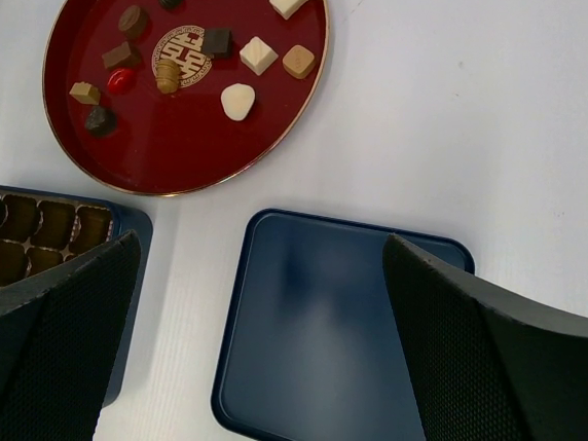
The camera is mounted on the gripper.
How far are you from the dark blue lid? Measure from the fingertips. Approximately 8.7 inches
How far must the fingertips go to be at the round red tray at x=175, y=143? Approximately 10.6 inches
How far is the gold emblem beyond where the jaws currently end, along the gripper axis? Approximately 11.9 inches
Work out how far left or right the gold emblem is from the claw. Left 3.5 inches
